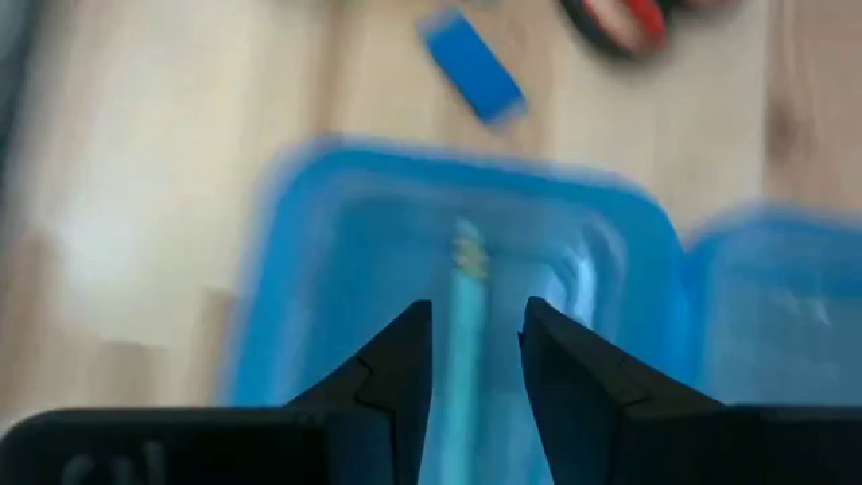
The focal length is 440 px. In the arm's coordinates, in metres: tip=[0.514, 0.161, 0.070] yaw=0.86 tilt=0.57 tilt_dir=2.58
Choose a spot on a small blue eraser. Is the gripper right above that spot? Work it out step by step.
Small blue eraser: at (468, 62)
Where the gripper would land: (474, 324)
Gap right in the image ≈ -0.001 m
Gap up in the image ≈ 0.110 m
Image right, in the arm's axes = (cos(yaw), sin(yaw)) = (cos(0.86), sin(0.86)) = (0.652, 0.758)
Image up, in the arm's axes = (-sin(yaw), cos(yaw)) = (-0.758, 0.652)
Move = gap right × image right + gap up × image up = -0.001 × (0.652, 0.758) + 0.110 × (-0.758, 0.652) = (-0.084, 0.071) m
Target = tip + move = (0.514, 0.161) + (-0.084, 0.071) = (0.430, 0.232) m
Distance to move = √((-0.084)² + 0.071²) = 0.110 m
Lined up (within 0.02 m)? 0.110 ≥ 0.02, so no
